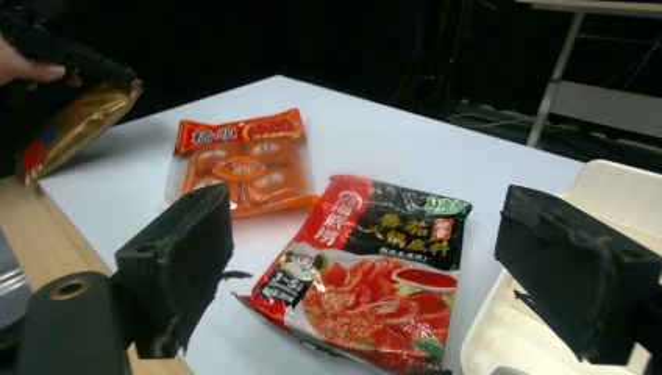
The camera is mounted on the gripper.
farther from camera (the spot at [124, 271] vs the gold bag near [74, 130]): gold bag near [74, 130]
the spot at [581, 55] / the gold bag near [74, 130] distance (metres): 2.0
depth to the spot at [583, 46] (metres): 1.6
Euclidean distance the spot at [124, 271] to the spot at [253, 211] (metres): 0.3
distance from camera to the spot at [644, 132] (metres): 1.4
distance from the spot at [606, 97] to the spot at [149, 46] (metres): 1.8
